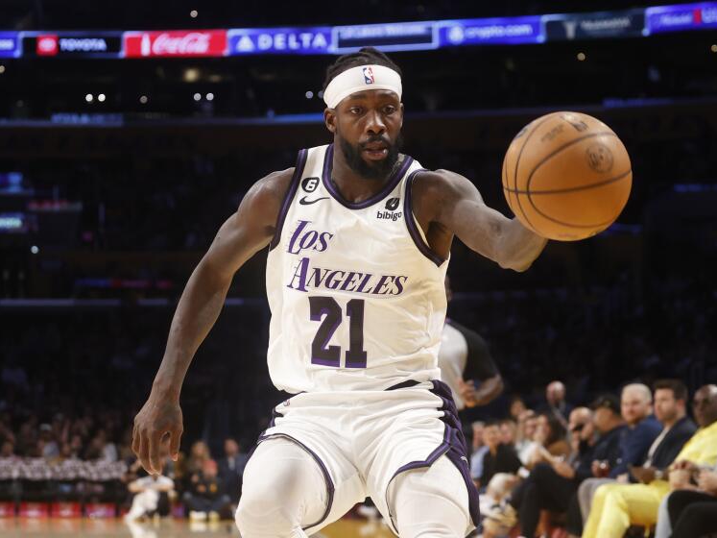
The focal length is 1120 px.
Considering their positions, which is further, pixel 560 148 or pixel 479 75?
pixel 479 75

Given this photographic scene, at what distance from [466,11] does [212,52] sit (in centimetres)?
625

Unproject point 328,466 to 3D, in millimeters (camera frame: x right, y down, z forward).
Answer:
(-99, 654, 3728)

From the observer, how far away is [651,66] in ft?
87.8

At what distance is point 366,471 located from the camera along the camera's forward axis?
3789 mm

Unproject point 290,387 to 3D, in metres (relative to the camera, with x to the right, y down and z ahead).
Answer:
(-0.24, 0.42, 4.00)

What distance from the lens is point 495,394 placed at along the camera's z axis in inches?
300

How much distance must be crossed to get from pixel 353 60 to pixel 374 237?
724 millimetres

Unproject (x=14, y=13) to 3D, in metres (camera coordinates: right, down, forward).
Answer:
(-8.50, -6.30, 27.89)

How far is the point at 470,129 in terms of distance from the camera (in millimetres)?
26848

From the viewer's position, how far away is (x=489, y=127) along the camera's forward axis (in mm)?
26500

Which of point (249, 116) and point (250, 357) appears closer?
point (250, 357)

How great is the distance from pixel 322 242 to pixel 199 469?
11868 mm

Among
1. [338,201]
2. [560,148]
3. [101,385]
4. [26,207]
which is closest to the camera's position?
[560,148]

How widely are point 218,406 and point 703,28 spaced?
12.4 meters

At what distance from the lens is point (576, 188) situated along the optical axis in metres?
3.26

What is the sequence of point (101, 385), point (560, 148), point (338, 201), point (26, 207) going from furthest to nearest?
1. point (26, 207)
2. point (101, 385)
3. point (338, 201)
4. point (560, 148)

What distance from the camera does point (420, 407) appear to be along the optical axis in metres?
3.87

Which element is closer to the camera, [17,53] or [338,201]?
[338,201]

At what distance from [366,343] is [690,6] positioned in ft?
69.2

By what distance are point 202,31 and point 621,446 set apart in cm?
1962

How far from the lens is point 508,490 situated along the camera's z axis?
10.1 meters

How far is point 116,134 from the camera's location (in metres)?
27.6
